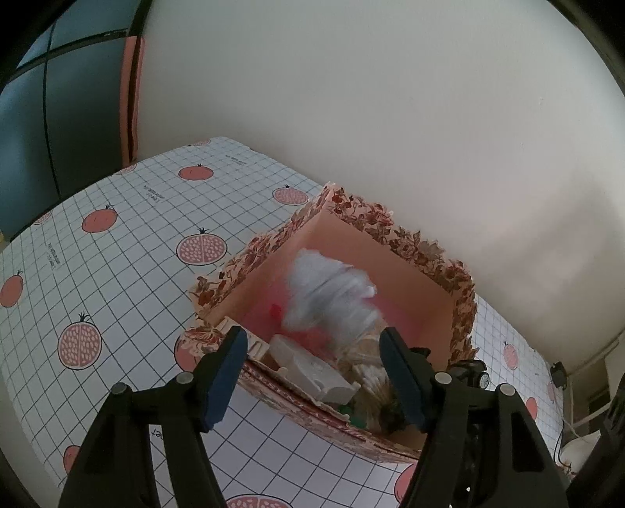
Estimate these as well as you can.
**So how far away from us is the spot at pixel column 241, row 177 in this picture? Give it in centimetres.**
Roughly 45.8 centimetres.

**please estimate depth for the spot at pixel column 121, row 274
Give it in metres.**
Depth: 0.242 metres.

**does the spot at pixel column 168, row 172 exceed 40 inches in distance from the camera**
No

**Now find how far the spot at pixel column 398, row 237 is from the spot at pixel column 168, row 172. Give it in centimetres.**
The distance is about 44.8 centimetres.

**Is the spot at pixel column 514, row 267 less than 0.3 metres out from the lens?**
No

